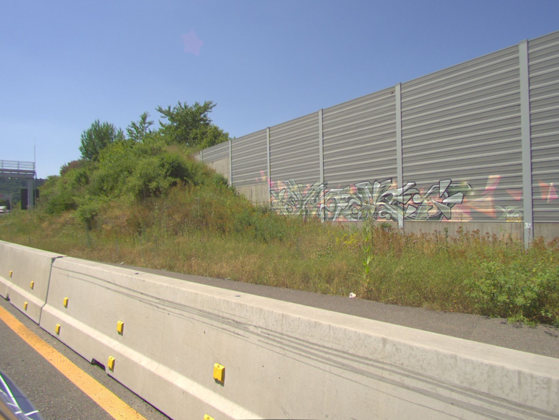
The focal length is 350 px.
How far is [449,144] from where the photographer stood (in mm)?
11431

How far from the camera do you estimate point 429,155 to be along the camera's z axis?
12027 mm

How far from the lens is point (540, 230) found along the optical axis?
9.56 meters

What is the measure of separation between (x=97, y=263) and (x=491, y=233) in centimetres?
1144

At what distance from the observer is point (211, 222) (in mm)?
14452

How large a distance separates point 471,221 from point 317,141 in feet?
24.8

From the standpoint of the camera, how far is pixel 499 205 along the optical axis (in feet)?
33.9

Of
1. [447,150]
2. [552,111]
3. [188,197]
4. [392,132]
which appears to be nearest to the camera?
[552,111]

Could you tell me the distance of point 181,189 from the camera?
60.7ft

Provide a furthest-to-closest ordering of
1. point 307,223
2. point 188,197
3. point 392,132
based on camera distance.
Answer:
point 188,197, point 307,223, point 392,132

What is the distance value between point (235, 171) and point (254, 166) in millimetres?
2183

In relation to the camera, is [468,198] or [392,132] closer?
[468,198]

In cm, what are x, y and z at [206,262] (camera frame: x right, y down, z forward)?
(-191, 134, 910)

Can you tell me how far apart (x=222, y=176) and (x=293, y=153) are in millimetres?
5895

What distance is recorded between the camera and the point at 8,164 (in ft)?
131

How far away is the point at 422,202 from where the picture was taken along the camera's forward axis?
12238 mm

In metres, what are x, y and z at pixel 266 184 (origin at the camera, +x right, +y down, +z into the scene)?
(-0.73, -1.34, 19.22)

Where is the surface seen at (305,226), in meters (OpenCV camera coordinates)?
(1.01, 0.62, 13.75)

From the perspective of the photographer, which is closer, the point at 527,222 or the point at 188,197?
the point at 527,222

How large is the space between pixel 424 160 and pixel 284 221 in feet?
21.9

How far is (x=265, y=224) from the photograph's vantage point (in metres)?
14.6

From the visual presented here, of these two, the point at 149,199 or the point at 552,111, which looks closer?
the point at 552,111

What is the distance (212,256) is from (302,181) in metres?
8.25
